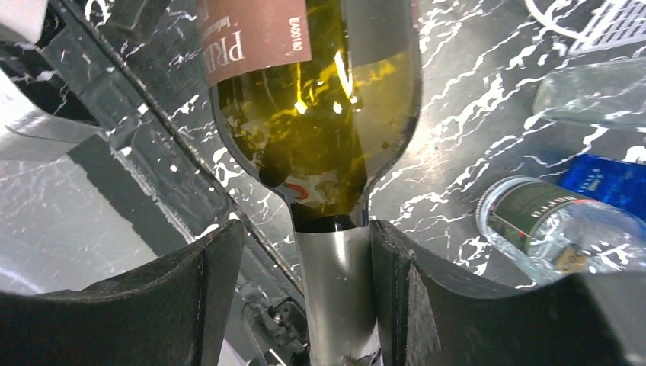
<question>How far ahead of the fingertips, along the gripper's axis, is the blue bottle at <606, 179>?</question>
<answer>5.2 in</answer>
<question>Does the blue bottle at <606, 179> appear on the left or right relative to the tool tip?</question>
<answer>right</answer>
